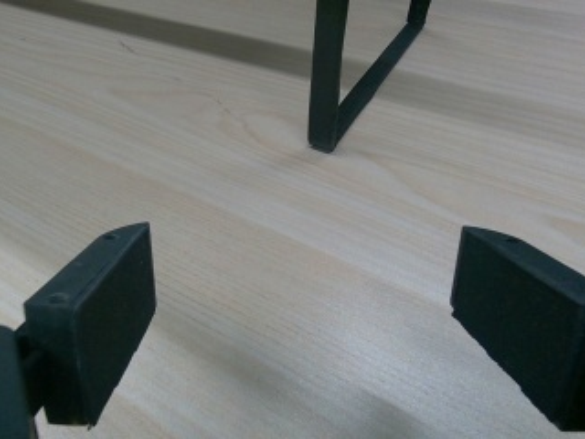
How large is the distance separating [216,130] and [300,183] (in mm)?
66

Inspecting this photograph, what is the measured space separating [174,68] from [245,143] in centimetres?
11.1

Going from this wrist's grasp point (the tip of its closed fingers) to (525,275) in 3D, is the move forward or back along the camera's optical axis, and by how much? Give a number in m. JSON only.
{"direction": "back", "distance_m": 0.035}

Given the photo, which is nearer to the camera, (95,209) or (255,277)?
(255,277)

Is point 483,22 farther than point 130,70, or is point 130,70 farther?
point 483,22

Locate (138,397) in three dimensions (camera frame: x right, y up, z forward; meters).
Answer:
(-0.048, -0.056, 0.121)

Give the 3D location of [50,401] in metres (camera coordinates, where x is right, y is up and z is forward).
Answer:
(-0.040, -0.030, 0.062)

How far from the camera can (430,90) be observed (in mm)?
270

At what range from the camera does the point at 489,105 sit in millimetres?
260

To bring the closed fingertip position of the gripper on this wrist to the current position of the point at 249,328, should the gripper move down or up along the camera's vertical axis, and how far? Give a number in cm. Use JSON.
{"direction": "down", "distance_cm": 3.2}

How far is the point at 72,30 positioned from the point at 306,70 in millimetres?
213

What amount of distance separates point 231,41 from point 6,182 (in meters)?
0.207

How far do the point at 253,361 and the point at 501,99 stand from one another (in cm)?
23.5

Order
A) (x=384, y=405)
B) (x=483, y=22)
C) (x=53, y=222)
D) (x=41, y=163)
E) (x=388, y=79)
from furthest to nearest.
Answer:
(x=483, y=22) → (x=388, y=79) → (x=41, y=163) → (x=53, y=222) → (x=384, y=405)

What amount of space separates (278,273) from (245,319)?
2.4cm

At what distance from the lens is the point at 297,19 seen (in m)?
0.364

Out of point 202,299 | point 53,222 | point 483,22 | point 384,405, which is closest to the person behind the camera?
point 384,405

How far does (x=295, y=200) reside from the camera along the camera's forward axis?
0.189m

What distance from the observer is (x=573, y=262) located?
0.170 metres

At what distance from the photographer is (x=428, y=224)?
0.596ft

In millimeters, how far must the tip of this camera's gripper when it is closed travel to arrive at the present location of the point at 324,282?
48

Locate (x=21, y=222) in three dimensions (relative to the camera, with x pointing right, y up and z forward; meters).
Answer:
(-0.122, -0.001, 0.170)

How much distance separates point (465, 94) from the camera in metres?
0.269

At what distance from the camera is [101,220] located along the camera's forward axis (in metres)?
0.174

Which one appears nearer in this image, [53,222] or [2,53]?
[53,222]

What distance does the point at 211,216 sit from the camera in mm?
178

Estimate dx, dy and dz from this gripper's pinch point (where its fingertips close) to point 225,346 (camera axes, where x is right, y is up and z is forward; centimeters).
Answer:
(-2.4, -3.7, 2.2)
